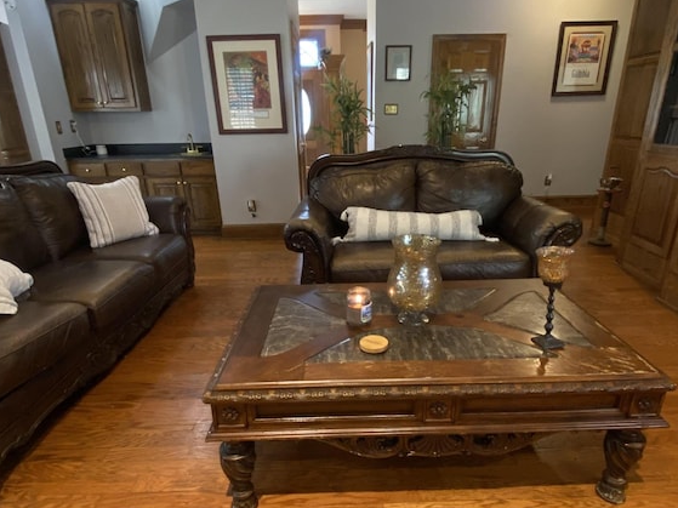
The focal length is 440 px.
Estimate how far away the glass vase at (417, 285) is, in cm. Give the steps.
Endpoints: (419, 234), (411, 324)
Real size ≈ 32.7 cm
Size in pixels = sqrt((419 - 411)^2 + (324 - 234)^2) = 90 px
Distance = focal length * real size / size in pixels = 440 * 32.7 / 90 = 159.9 cm
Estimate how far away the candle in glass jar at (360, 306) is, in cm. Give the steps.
Endpoints: (358, 286), (359, 327)
Real size ≈ 15.1 cm
Size in pixels = sqrt((359 - 358)^2 + (327 - 286)^2) = 41 px
Distance = focal length * real size / size in pixels = 440 * 15.1 / 41 = 162.0 cm
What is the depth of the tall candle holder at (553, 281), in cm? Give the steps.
Endpoints: (556, 245), (545, 351)
Real size ≈ 34.0 cm
Size in pixels = sqrt((556 - 545)^2 + (351 - 245)^2) = 107 px
Distance = focal length * real size / size in pixels = 440 * 34.0 / 107 = 139.8 cm
